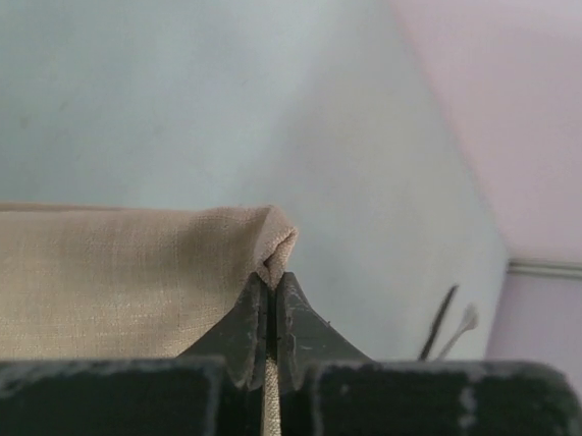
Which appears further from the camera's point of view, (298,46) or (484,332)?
(484,332)

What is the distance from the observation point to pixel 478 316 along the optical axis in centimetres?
89.1

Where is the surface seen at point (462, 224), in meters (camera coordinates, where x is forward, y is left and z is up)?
(0.819, -0.318, -0.013)

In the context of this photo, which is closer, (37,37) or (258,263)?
(258,263)

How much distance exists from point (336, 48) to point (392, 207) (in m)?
0.238

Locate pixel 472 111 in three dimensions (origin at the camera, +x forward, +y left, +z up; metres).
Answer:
(0.732, -0.299, 0.176)

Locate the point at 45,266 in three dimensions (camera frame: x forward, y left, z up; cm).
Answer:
(22.1, 12.7, -2.5)

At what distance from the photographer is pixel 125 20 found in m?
0.352

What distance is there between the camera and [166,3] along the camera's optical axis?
1.238 ft

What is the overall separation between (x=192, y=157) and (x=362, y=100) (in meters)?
0.279

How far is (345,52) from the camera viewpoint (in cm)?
55.5

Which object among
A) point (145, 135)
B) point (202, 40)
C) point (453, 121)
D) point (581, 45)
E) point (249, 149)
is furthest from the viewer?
point (453, 121)

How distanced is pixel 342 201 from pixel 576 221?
0.564 meters

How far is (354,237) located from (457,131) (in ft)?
1.129

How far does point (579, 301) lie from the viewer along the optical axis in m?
0.943

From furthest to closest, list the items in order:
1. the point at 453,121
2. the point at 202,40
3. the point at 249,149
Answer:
1. the point at 453,121
2. the point at 249,149
3. the point at 202,40

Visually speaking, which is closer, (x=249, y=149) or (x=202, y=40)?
(x=202, y=40)

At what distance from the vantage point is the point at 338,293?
56.1 centimetres

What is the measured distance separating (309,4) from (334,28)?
4.8 centimetres

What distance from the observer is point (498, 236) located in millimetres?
959

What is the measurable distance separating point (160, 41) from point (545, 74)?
1.742 ft

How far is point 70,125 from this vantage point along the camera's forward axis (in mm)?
324

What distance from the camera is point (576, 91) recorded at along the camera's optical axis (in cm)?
62.2
